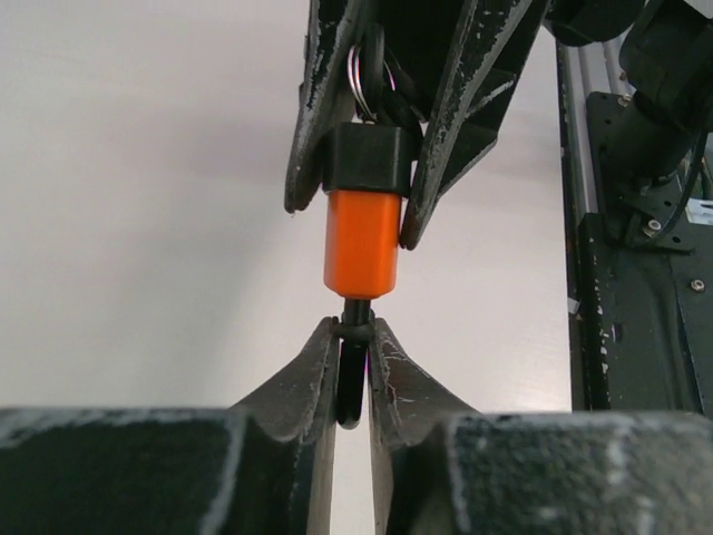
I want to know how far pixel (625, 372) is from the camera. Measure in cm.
32.1 centimeters.
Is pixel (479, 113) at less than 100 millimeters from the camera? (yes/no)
No.
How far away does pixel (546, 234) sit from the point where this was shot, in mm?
393 millimeters.
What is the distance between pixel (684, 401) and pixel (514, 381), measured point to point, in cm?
11.1 centimeters.
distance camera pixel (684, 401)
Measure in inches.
12.2 inches.
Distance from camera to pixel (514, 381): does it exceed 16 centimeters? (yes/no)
Yes.
